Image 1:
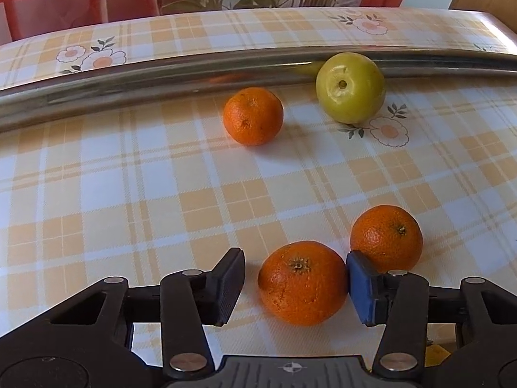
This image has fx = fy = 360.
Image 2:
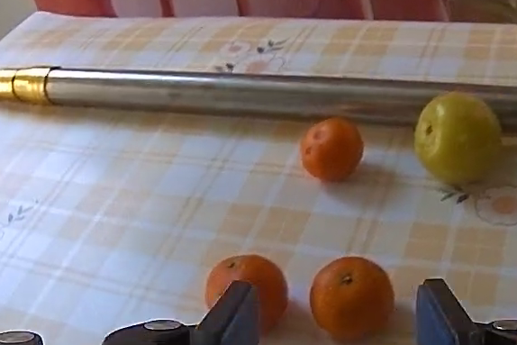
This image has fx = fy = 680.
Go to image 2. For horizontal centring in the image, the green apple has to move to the left.
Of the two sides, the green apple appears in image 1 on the right.
